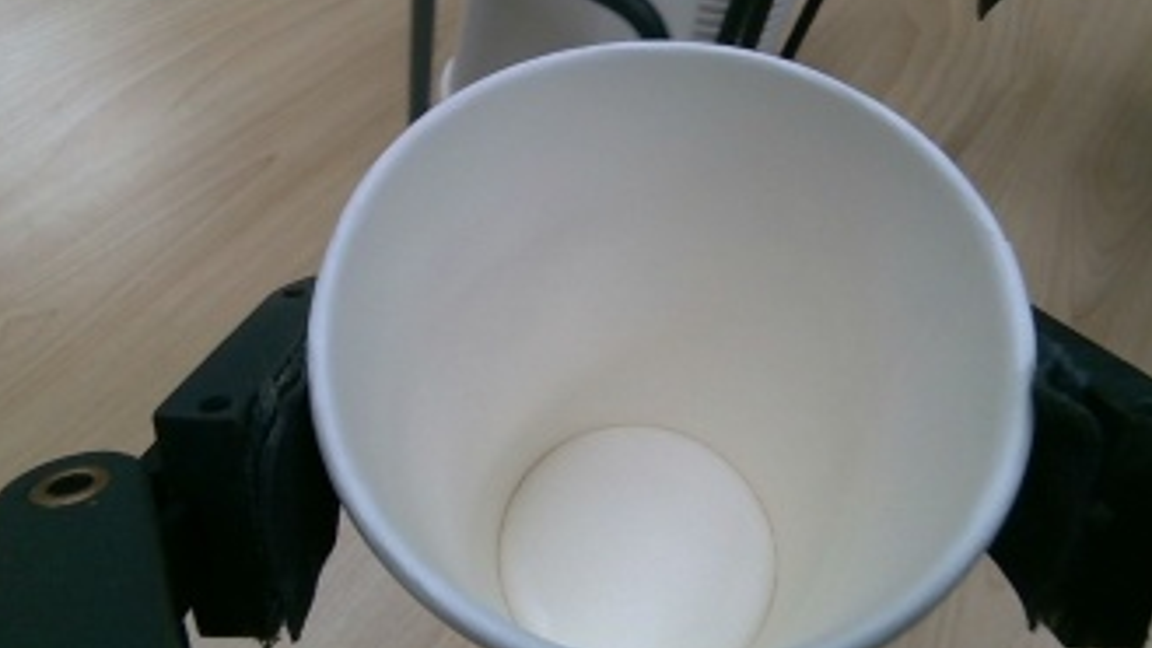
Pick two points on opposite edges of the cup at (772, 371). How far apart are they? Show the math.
True span ~ 7.1 cm
Opposite edges: (313, 371), (1031, 371)
Span in pixels = 1031 - 313 = 718 px
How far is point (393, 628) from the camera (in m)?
0.197
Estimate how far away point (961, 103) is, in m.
0.371
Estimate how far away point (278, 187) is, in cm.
27.8
